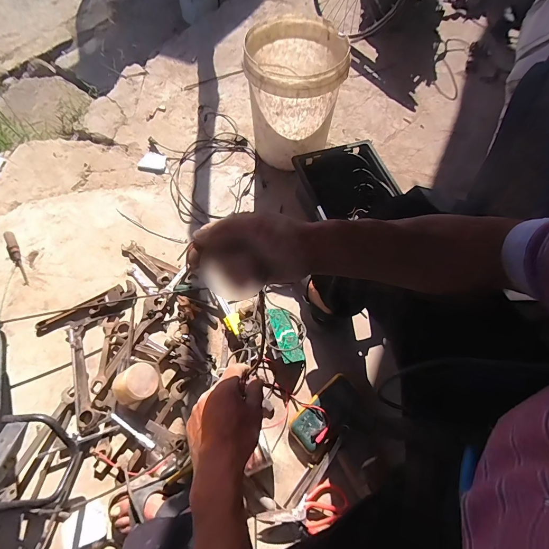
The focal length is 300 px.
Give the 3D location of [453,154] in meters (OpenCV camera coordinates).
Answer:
(0.711, -0.476, 1.199)

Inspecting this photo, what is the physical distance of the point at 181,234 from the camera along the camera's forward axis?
3.260ft

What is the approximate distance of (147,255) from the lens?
95.1cm

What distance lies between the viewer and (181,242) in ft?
3.22

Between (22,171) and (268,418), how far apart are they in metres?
1.23

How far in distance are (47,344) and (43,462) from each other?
0.29 m

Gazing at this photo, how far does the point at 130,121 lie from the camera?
1.25m

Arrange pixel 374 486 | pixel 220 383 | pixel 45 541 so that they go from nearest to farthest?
pixel 220 383 → pixel 374 486 → pixel 45 541

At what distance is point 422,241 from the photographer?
0.34 m

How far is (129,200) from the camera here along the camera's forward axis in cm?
106.0

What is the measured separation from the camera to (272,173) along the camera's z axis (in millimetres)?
1076

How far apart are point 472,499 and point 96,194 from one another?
4.043ft

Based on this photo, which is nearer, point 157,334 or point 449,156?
point 157,334

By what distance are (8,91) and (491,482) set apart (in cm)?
225.4

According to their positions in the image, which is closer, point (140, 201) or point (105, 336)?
point (105, 336)

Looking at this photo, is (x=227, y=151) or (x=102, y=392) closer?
(x=102, y=392)

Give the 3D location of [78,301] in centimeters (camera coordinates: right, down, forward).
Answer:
(-56.8, 7.9, 88.6)

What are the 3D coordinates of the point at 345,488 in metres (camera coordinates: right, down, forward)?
(0.164, 0.494, 0.700)

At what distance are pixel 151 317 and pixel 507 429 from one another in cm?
79.5

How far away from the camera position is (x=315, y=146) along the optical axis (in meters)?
1.02

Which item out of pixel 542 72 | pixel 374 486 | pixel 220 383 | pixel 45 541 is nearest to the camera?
pixel 220 383

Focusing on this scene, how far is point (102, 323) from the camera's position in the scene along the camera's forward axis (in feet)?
2.81

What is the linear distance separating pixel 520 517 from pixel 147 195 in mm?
1150
